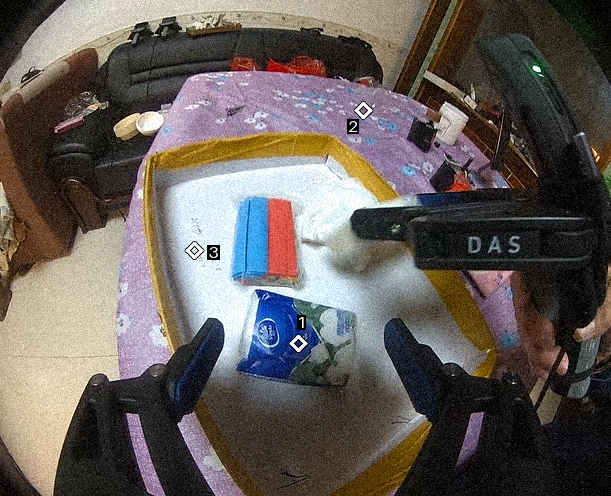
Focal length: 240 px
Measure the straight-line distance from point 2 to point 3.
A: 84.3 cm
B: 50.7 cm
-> B
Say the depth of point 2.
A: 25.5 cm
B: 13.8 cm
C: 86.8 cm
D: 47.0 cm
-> D
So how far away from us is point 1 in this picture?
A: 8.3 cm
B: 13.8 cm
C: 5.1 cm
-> B
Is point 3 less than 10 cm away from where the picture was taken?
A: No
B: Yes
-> A
